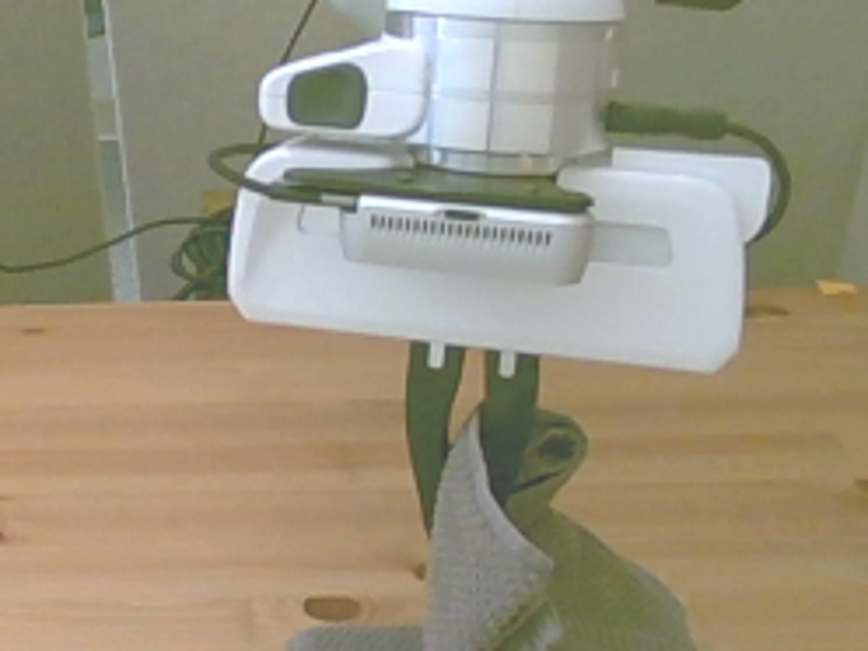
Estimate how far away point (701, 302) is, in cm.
50.1
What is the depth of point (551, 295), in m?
0.515
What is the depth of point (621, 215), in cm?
50.2
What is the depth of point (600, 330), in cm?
51.4
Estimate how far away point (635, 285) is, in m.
0.506
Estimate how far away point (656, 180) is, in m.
0.493
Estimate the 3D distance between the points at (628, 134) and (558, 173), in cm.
3.1
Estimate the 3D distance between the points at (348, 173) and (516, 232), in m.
0.068
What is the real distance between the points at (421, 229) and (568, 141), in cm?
6.8
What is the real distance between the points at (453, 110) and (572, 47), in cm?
4.6
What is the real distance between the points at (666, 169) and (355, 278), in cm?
12.4
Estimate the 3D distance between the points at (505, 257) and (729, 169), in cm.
8.7
